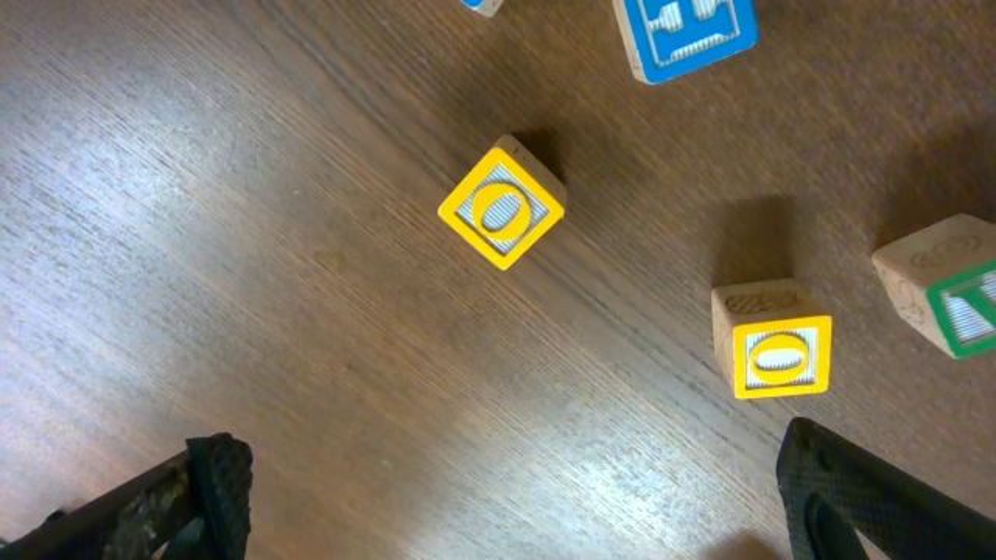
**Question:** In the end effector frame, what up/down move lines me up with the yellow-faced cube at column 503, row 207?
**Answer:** 2.2 centimeters up

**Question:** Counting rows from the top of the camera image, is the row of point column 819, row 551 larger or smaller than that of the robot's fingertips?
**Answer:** larger

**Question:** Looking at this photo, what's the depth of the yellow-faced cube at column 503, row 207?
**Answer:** 16.1 centimeters

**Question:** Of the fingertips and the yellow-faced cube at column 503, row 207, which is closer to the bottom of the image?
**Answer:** the fingertips

